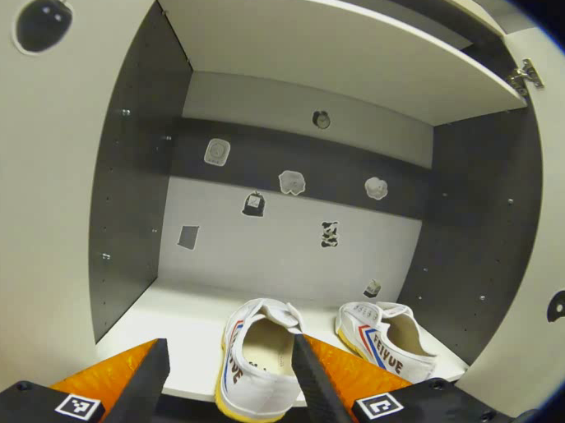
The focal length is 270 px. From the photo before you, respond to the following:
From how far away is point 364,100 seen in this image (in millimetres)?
459

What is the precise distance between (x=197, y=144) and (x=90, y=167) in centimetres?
30.1

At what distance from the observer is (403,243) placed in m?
0.511

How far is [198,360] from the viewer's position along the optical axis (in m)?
0.240

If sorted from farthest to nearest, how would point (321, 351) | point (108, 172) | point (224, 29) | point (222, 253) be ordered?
point (222, 253) > point (224, 29) > point (108, 172) > point (321, 351)

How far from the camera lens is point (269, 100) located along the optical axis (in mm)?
438

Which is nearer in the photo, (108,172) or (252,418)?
(252,418)

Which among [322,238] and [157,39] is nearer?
[157,39]

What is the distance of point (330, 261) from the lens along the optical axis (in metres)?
0.498

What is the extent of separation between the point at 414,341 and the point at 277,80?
1.649 ft

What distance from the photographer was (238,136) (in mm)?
442

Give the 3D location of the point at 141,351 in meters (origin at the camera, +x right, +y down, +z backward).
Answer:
(-0.072, 0.087, -0.107)

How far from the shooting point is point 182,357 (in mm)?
235

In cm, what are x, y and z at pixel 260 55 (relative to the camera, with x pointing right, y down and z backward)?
(-2.1, -28.7, -35.7)

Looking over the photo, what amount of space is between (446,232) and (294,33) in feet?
1.464

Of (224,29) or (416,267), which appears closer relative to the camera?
(224,29)

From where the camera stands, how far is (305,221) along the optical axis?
48.1cm

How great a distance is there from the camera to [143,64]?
0.214 metres

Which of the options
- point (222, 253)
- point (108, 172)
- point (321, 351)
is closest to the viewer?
point (321, 351)

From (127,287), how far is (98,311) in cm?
8.9

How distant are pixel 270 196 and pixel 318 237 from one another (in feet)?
0.412

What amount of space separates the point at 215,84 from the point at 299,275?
439mm

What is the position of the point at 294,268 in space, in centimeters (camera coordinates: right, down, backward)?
(2.4, 12.3, -49.1)
